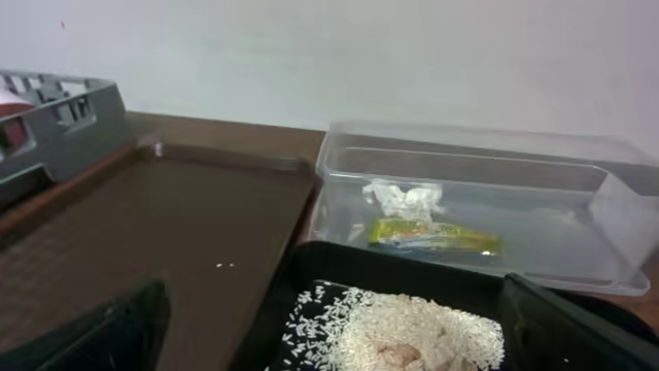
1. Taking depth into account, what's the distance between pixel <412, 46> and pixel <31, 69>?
About 0.779 m.
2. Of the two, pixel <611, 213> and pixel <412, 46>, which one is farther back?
Pixel <412, 46>.
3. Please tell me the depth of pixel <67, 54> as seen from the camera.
About 0.660 m.
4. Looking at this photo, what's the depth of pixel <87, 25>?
About 0.619 m.
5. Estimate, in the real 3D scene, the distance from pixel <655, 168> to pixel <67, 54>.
About 0.937 m.
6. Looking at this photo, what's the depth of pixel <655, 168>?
About 0.325 m.
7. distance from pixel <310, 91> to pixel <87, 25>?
About 0.442 m.
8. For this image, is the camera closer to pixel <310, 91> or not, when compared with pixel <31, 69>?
Yes.
